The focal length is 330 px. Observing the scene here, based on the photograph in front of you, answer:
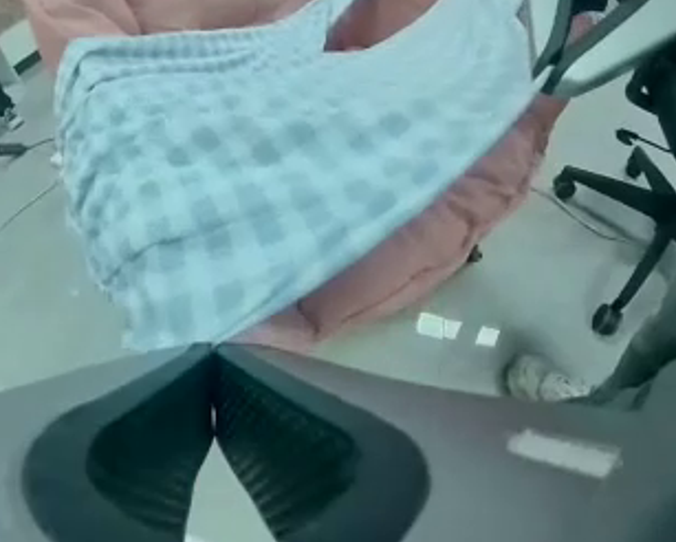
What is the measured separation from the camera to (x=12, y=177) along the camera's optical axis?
906mm

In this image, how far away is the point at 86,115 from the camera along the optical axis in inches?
7.24

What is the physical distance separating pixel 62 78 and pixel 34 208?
3.449 ft

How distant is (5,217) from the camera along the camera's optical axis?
0.814 metres

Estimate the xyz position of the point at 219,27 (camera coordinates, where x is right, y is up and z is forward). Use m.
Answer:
(-0.178, 0.416, 0.445)

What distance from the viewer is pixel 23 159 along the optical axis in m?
0.960

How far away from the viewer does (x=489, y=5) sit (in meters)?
0.344

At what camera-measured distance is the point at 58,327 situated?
2.265 ft

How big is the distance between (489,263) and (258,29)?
773mm

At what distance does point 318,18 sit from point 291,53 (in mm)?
89

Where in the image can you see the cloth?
(265, 157)

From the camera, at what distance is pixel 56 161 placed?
0.958 m

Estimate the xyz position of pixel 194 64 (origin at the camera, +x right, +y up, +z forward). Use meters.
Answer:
(-0.139, 0.215, 0.280)

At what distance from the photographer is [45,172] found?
93.6 cm
